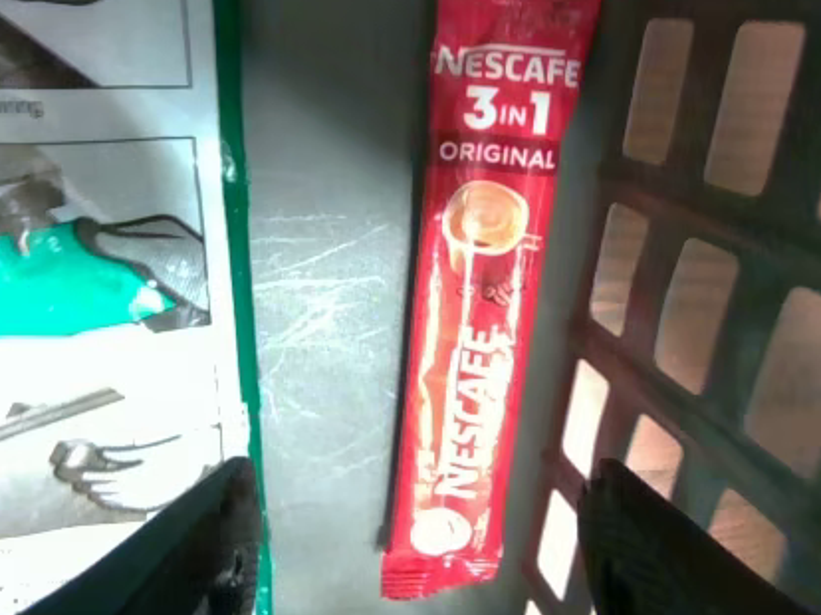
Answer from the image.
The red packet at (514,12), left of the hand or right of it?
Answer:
right
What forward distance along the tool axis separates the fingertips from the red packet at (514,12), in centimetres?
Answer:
about 6.8cm
